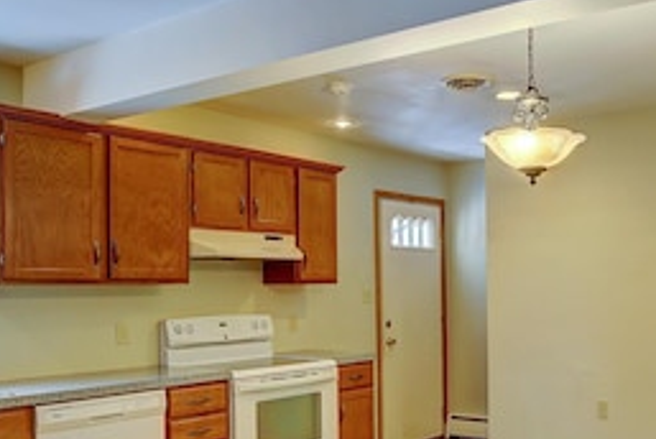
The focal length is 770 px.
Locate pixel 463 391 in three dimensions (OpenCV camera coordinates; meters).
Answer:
(1.21, 1.53, 6.58)

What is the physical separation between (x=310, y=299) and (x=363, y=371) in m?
0.80

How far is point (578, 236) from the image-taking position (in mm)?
4838

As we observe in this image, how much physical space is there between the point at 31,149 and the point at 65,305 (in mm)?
844

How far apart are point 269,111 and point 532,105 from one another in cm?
214

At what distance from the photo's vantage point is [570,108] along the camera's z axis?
4.60 m

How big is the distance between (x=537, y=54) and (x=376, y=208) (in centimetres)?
278

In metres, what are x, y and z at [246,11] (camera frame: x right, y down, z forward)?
(-0.27, -0.77, 3.10)

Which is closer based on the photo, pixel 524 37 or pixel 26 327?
pixel 524 37

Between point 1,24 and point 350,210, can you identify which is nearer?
point 1,24

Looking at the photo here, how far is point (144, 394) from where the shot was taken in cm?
389

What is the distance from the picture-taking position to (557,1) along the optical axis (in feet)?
7.12

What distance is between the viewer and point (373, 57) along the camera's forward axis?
2816 mm

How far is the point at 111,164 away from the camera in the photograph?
4.19 m

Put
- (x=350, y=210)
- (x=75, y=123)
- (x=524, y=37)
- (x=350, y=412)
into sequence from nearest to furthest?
(x=524, y=37)
(x=75, y=123)
(x=350, y=412)
(x=350, y=210)

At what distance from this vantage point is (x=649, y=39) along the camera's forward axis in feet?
10.7

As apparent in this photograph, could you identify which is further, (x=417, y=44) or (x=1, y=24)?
(x=1, y=24)

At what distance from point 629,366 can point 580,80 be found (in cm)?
183

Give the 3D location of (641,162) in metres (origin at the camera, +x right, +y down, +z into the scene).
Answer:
(1.97, -0.37, 4.56)

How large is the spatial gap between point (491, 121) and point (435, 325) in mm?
2282

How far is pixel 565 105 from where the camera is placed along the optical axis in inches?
179

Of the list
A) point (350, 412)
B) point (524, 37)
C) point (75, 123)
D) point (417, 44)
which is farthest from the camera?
point (350, 412)

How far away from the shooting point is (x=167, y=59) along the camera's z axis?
3.45m
